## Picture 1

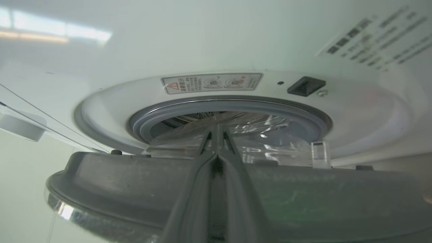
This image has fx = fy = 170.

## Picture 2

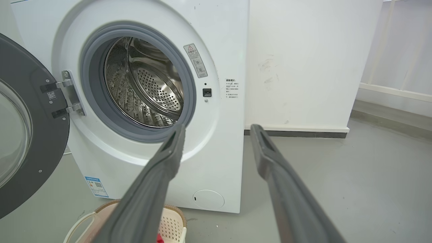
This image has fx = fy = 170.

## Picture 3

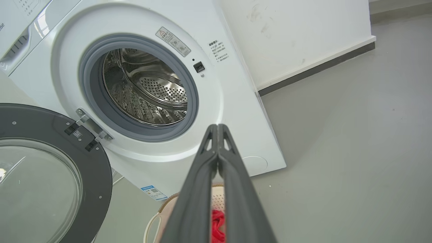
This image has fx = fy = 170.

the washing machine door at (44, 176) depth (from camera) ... 41 centimeters
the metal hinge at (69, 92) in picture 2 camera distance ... 48 centimeters
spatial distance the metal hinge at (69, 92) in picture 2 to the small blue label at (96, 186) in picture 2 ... 40 centimeters
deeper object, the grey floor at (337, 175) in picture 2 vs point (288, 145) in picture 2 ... point (288, 145) in picture 2
